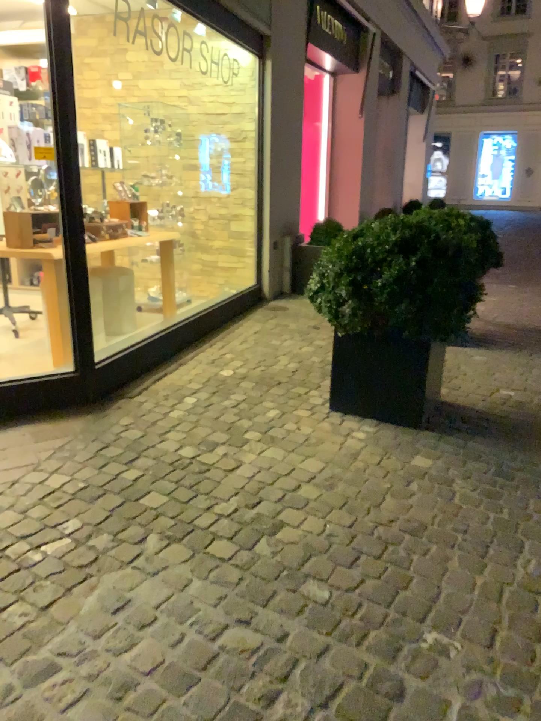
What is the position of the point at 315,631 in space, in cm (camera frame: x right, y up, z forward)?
(13, -78, 168)

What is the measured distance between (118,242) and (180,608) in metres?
3.12

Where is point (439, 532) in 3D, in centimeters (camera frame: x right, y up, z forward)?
(61, -65, 217)

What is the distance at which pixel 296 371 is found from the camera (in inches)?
151

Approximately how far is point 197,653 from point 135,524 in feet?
2.13

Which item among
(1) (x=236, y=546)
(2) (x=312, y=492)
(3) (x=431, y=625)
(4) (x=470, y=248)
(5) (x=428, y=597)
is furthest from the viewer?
(4) (x=470, y=248)

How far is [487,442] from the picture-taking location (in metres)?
2.89

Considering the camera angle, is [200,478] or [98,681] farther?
[200,478]

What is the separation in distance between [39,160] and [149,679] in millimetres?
3589

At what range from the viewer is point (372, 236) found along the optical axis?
2.94 m

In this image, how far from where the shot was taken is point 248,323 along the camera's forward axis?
16.3 ft

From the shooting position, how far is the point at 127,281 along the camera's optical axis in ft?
15.3

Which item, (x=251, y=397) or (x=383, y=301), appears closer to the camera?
(x=383, y=301)

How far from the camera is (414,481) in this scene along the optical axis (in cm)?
251

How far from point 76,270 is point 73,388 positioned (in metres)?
0.62

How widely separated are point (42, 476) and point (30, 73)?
3.35m

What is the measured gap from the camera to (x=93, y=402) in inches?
127

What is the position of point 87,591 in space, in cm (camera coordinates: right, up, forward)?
(-54, -71, 178)

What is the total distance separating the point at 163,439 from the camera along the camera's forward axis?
2812mm

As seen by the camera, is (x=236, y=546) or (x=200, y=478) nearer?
(x=236, y=546)

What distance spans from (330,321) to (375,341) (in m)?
0.25

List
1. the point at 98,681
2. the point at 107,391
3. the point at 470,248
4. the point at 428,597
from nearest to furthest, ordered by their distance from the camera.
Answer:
the point at 98,681 < the point at 428,597 < the point at 470,248 < the point at 107,391

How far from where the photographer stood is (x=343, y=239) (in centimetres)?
305
